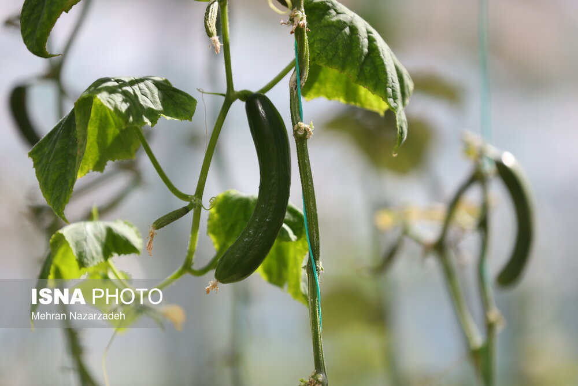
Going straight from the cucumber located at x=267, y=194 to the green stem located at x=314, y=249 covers 59 millimeters.
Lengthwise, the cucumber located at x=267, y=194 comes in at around 144 millimeters.
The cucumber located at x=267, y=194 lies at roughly 666 millimeters from the camera.
